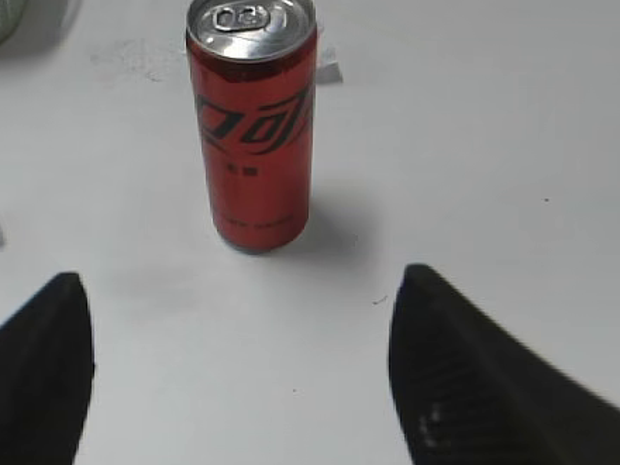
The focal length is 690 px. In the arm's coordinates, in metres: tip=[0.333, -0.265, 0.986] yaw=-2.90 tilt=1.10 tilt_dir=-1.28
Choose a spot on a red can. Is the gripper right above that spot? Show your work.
Red can: pixel (252, 24)
Going straight down, the gripper lands: below the image
Offset right in the image ≈ -0.001 m
Offset up in the image ≈ 0.169 m
Image right, in the arm's axes = (cos(yaw), sin(yaw)) = (cos(-2.90), sin(-2.90)) = (-0.971, -0.239)
Image up, in the arm's axes = (-sin(yaw), cos(yaw)) = (0.239, -0.971)
Move = offset right × image right + offset up × image up = -0.001 × (-0.971, -0.239) + 0.169 × (0.239, -0.971) = (0.041, -0.164) m
Target = tip + move = (0.333, -0.265) + (0.041, -0.164) = (0.374, -0.429) m
Distance to move = √(0.041² + (-0.164)²) = 0.169 m
Lined up (within 0.02 m)? 0.169 ≥ 0.02, so no
